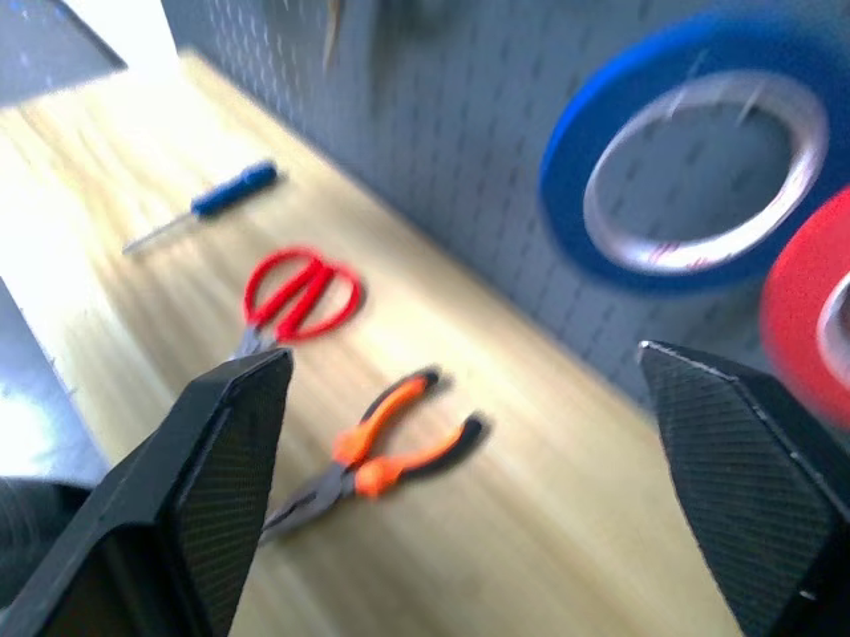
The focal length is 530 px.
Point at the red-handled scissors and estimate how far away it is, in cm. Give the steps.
Location: (299, 292)
Endpoints: (243, 308), (357, 277)
Apparent span = sqrt((357 - 243)^2 + (308 - 277)^2) = 118 px
True span ≈ 9.1 cm
Depth = focal length * true span / apparent span = 530 * 9.1 / 118 = 40.9 cm
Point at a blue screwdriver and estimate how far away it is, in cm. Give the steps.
Location: (258, 175)
Endpoints: (125, 254), (275, 166)
Apparent span = sqrt((275 - 125)^2 + (254 - 166)^2) = 174 px
True span ≈ 15.3 cm
Depth = focal length * true span / apparent span = 530 * 15.3 / 174 = 46.6 cm
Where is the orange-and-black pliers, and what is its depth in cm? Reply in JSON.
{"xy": [355, 474], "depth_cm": 32.8}
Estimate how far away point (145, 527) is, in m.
0.057
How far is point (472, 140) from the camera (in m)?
0.369
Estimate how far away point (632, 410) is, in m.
0.363
